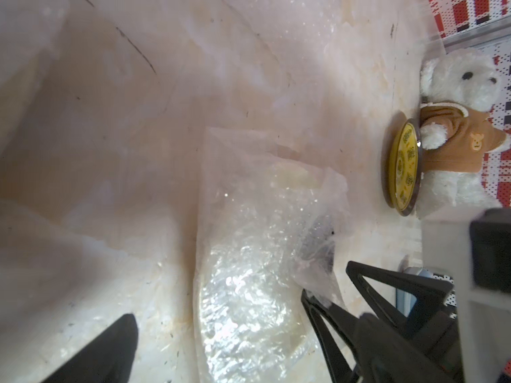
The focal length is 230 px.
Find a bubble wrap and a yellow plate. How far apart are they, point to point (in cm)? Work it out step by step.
Bubble wrap: at (239, 323), depth ~ 16.5 cm
Yellow plate: at (404, 172), depth ~ 40.4 cm
Gap in the image plane ~ 31.7 cm
Depth gap = 40.4 - 16.5 = 23.9 cm
Distance = sqrt(gap in the image plane**2 + depth gap**2) = sqrt(31.7**2 + 23.9**2) = 39.7 cm
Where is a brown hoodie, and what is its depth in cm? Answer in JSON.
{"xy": [474, 137], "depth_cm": 41.2}
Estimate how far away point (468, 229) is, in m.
0.108
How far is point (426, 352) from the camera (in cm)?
13.5
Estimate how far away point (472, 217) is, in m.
0.113
